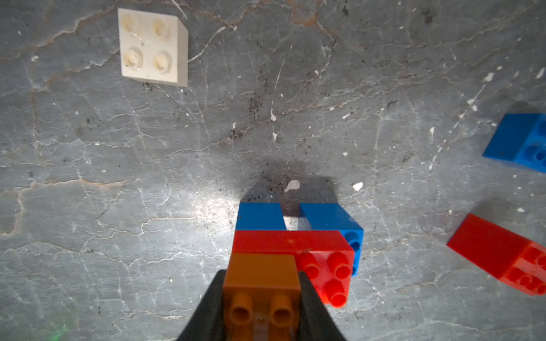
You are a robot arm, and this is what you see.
quick one: wrist camera frame, up or down for the fingers to point at the brown lego brick at column 261, row 265
up
Gripper-to-white brick at column 152, row 44 alignment offset, please. Give it in mm. Roughly is fine.
left: 62, then up: 99
how far left right up down to get on the longer red brick at column 295, row 243
Give it in mm. Roughly is fine.
right: 17, then up: 6
